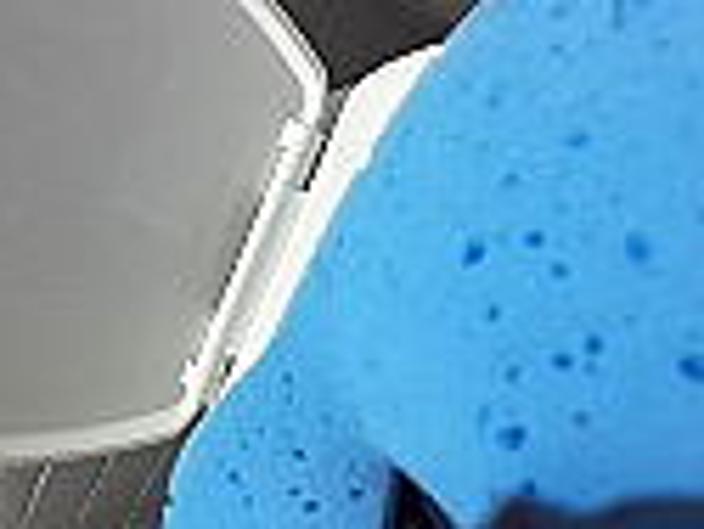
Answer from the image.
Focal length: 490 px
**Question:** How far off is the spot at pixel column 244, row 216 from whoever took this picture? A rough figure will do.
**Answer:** 14 inches.

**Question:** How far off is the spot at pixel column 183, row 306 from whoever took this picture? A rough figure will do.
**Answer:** 14 inches.

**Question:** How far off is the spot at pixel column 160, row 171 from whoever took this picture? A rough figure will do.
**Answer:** 13 inches.

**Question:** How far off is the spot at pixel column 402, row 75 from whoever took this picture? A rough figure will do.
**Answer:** 12 inches.

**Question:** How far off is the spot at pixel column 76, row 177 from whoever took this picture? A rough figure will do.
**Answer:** 12 inches.

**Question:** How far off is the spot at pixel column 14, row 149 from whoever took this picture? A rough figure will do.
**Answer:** 11 inches.

